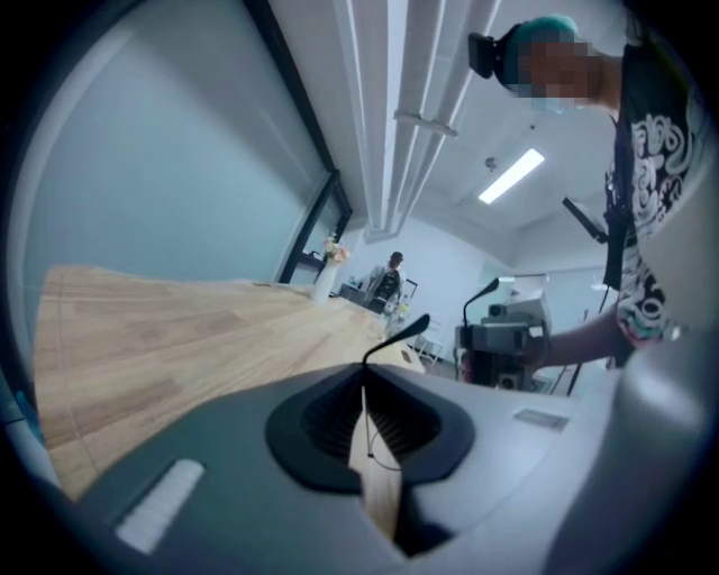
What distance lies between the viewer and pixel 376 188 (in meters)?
1.90

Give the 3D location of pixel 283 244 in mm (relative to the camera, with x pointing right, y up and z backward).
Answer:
(-681, 334, -1374)

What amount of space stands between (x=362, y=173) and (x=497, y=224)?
145.28 inches

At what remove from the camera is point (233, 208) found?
0.75 m

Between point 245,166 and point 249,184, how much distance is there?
0.11m

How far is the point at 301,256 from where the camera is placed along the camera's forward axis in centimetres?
161.9

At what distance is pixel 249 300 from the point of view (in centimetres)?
47.6

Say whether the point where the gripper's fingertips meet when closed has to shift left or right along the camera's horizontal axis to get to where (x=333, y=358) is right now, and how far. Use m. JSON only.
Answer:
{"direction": "left", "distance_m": 0.078}

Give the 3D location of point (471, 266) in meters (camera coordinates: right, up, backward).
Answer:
(2.350, 0.345, -3.282)

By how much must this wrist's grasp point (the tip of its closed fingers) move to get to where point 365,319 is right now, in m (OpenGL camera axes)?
(0.012, -0.158, -0.846)

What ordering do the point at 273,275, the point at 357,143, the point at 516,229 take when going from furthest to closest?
the point at 516,229
the point at 273,275
the point at 357,143

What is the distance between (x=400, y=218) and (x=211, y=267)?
258.1cm

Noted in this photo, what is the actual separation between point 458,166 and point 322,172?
2483 mm

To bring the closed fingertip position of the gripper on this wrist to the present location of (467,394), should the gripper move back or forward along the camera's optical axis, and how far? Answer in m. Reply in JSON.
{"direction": "back", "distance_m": 0.054}

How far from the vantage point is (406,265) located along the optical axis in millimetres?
3376

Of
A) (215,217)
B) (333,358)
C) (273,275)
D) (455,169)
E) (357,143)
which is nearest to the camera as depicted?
(333,358)

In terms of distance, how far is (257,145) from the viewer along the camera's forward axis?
67.7 centimetres

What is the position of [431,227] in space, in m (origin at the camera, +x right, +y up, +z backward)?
(1.497, 1.190, -3.396)

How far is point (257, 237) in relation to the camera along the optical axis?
3.433 ft

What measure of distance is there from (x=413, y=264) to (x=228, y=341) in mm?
3412

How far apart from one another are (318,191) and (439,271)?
9.255 ft

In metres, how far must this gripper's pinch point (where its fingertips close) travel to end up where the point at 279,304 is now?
0.55

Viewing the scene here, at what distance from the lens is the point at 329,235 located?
226.1 cm

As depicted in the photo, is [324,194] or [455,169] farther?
[455,169]

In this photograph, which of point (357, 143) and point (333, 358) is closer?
point (333, 358)

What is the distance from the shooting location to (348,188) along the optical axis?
5.732 ft

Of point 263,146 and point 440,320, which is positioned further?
point 440,320
